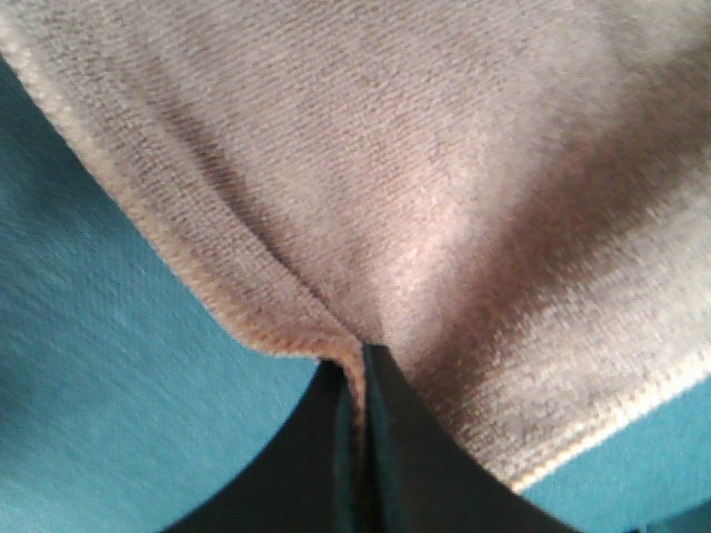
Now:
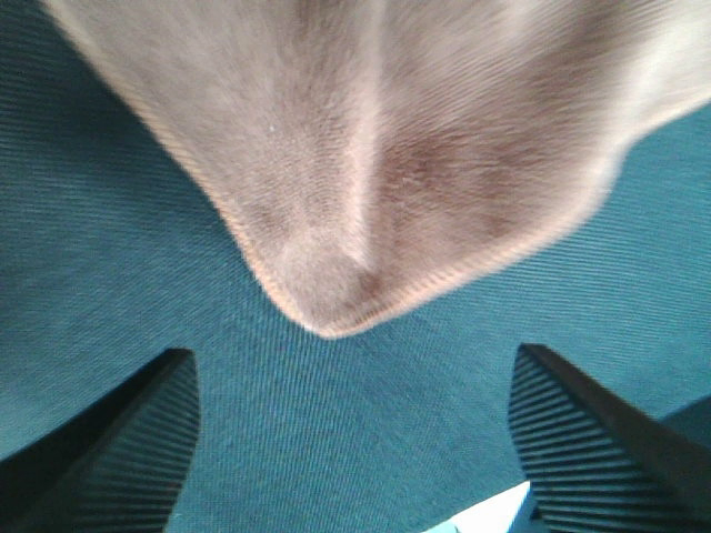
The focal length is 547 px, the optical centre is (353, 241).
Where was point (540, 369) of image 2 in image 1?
on the gripper
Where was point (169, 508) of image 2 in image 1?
on the gripper
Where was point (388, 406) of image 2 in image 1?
hidden
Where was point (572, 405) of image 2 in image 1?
on the gripper
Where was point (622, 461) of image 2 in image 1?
on the gripper
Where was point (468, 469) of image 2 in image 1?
out of view
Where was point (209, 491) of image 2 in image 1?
out of view
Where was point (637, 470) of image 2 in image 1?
on the gripper
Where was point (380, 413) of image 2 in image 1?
hidden
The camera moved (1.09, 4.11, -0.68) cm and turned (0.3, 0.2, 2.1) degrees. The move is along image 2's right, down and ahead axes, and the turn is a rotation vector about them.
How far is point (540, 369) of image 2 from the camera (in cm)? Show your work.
Match in image 1: it moves with the camera, so can't triangulate
Depth by eye ≈ 10.4 cm
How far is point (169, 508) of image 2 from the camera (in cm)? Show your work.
Match in image 1: it moves with the camera, so can't triangulate
Depth by eye ≈ 10.4 cm
